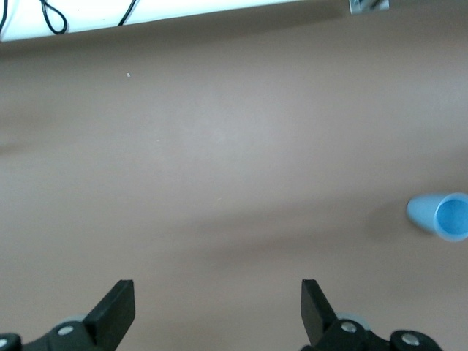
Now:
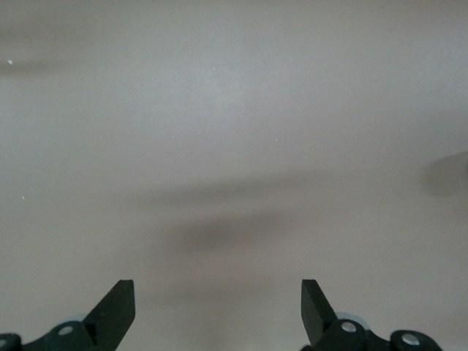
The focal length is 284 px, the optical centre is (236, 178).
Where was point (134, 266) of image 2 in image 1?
hidden
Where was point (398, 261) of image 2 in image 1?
[352, 309]
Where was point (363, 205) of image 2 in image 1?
[308, 256]
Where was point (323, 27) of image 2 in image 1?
[251, 100]
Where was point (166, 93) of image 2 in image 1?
[118, 165]
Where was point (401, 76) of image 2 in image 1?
[328, 136]
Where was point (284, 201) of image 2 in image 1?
[232, 255]
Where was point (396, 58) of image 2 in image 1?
[321, 121]
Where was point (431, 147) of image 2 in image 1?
[366, 197]
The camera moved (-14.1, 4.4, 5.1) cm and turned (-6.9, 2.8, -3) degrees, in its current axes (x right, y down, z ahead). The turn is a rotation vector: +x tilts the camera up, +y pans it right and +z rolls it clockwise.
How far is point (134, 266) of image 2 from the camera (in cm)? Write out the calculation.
Match in image 1: hidden, so can't triangulate
Depth ~ 57.7 cm
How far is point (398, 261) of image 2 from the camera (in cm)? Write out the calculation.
Match in image 1: (352, 309)
Lens distortion: small
Corrected for the turn = (352, 309) rotated by (6.9, -2.8, 3) degrees = (325, 273)
Disparity in x = 325 - 398 = -73 px
Pixels from centre = 325 - 236 = 89 px
Depth = (focal length * move right - pixels from centre * move ahead) / disparity = (284 * (-14.1) - 89 * 5.1) / (-73) = (-4004.4 - 453.9) / (-73) = -4458.3 / (-73) = 61.1 cm
